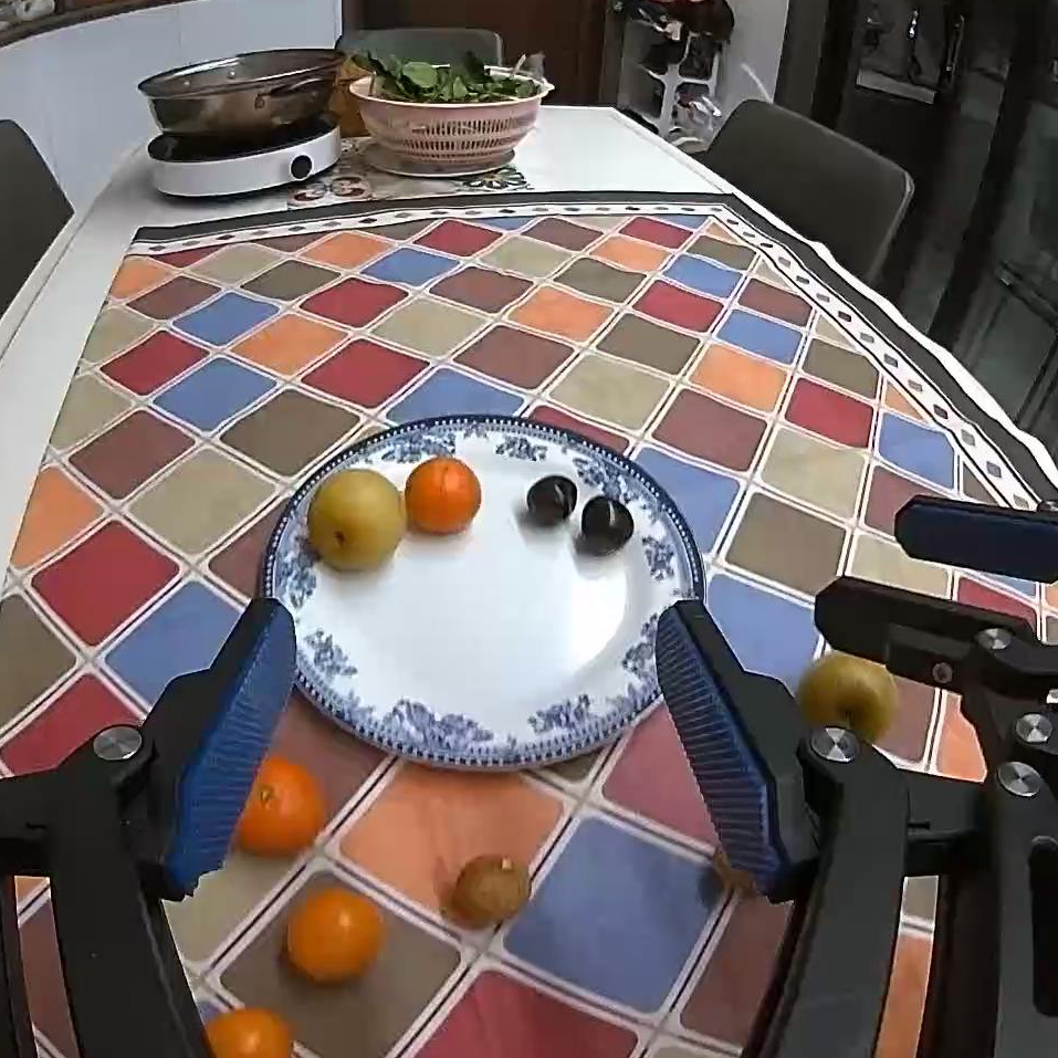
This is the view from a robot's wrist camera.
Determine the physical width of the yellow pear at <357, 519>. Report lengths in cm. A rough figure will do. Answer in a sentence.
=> The width of the yellow pear at <357, 519> is 5 centimetres.
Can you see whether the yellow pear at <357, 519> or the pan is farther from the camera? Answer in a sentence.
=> Comparing the yellow pear at <357, 519> with the pan, the object at greater depth is the pan.
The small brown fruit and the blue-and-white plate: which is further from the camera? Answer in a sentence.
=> As for the small brown fruit and the blue-and-white plate, the farther away is the blue-and-white plate.
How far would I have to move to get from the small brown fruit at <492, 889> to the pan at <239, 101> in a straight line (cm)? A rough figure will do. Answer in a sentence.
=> The small brown fruit and the pan sit about 75 centimetres from each other.
